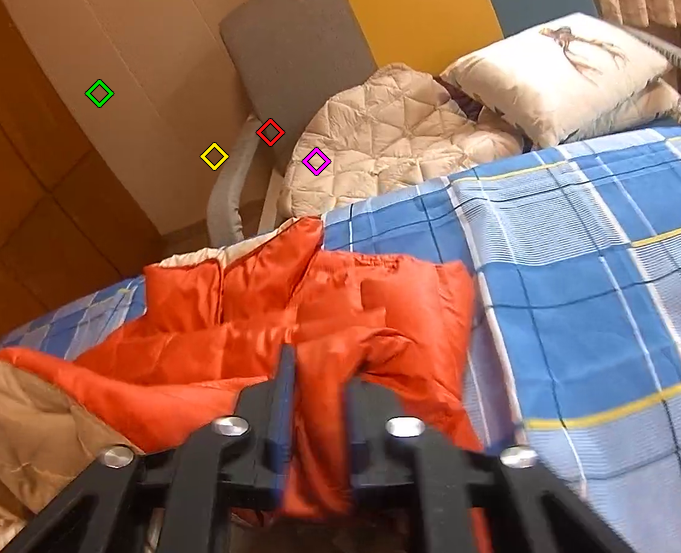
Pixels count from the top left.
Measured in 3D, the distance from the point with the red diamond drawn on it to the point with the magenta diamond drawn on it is 0.293 m.
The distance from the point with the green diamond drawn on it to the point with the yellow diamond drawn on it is 0.599 m.
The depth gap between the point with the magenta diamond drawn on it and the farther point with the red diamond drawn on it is 0.207 m.
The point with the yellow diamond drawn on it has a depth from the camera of 1.409 m.
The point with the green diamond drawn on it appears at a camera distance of 1.176 m.
